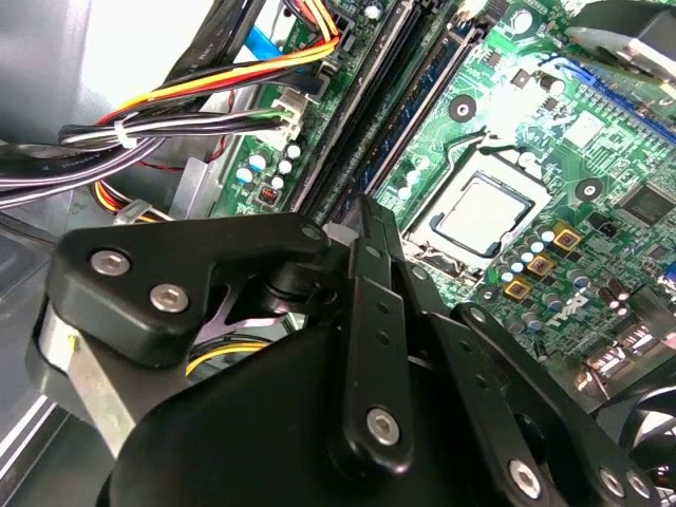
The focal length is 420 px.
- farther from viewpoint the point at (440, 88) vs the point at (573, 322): the point at (573, 322)
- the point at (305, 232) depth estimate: 11.7 centimetres
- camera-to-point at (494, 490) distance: 6.3 centimetres
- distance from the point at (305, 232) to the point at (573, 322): 20.0 centimetres
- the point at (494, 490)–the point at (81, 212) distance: 20.9 centimetres
